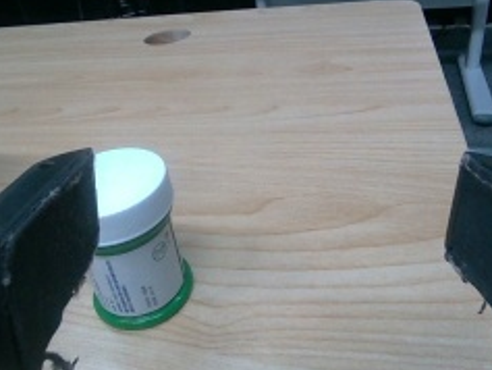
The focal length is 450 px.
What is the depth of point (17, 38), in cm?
55.0
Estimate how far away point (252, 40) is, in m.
0.426
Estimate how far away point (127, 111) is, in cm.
32.9
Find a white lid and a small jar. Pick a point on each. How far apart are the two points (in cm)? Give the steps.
White lid: at (135, 192), depth: about 14.5 cm
Small jar: at (142, 271), depth: about 15.4 cm
Gap in the image plane: about 2.8 cm
Depth gap = 15.4 - 14.5 = 0.9 cm
Distance = sqrt(gap in the image plane^2 + depth gap^2) = sqrt(2.8^2 + 0.9^2) = 2.9 cm
